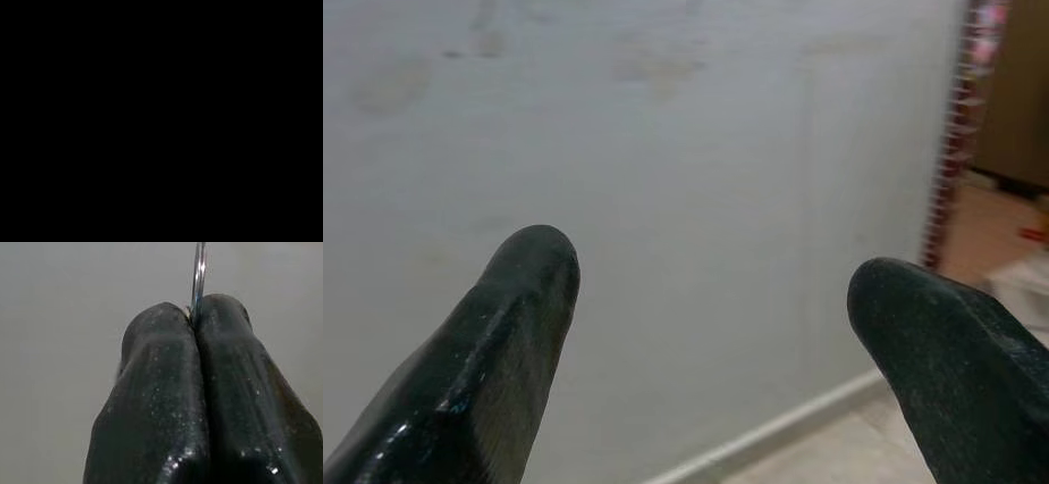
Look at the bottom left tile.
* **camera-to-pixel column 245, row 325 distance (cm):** 8.5
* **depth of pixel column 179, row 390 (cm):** 6.5
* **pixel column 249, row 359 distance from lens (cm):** 7.2
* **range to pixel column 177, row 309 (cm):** 9.4
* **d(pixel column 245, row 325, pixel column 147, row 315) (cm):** 2.0
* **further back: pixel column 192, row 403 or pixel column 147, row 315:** pixel column 147, row 315
